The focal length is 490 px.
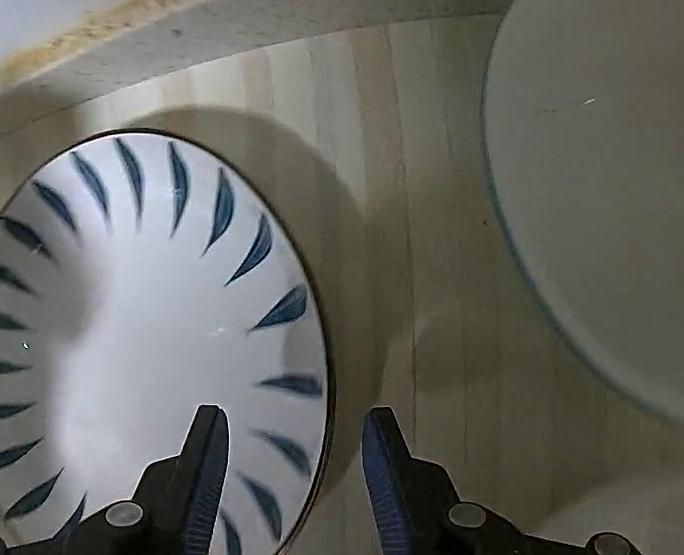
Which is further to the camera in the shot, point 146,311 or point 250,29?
point 146,311

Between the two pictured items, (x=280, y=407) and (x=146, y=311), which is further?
(x=146, y=311)

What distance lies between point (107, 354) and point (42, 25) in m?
0.139

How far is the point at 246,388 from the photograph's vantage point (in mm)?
172

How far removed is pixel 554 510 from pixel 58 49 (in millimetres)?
251

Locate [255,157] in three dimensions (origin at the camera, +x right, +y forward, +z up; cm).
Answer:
(-3.2, 18.1, 4.6)

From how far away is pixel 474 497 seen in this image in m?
0.148

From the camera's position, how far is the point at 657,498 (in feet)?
0.430

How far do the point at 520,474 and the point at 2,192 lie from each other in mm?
281

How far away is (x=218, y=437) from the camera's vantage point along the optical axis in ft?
0.342

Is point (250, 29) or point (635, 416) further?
point (250, 29)

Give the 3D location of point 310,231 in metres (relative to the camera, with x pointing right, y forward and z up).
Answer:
(-0.011, 0.173, 0.016)

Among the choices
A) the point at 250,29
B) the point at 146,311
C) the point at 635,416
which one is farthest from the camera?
the point at 146,311

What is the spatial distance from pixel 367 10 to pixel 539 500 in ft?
0.588

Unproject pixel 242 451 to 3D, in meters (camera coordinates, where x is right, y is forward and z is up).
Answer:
(-0.035, 0.169, -0.063)

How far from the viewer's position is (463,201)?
0.527ft

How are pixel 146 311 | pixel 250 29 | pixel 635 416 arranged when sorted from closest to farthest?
pixel 635 416 < pixel 250 29 < pixel 146 311

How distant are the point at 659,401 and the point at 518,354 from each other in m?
0.065

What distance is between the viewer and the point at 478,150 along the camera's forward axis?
0.161m

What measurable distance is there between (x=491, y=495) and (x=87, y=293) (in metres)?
0.182

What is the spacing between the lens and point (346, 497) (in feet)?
0.521

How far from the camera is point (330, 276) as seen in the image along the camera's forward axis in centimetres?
16.9

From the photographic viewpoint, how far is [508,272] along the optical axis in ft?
0.508
